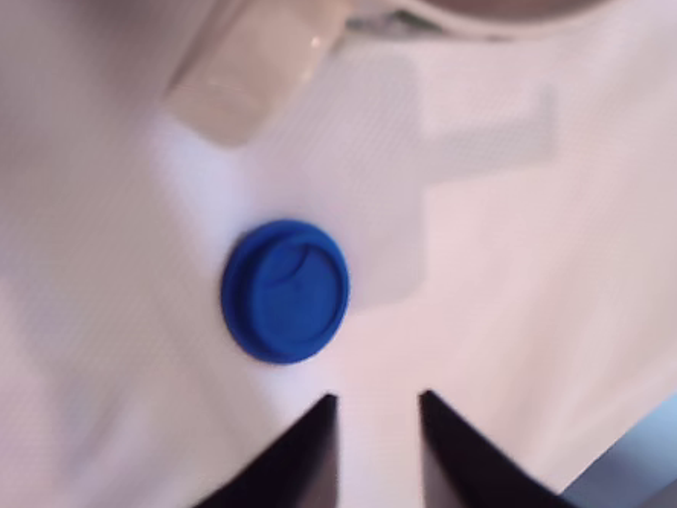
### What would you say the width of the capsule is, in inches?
about 1.6 in

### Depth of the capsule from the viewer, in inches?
about 8.3 in

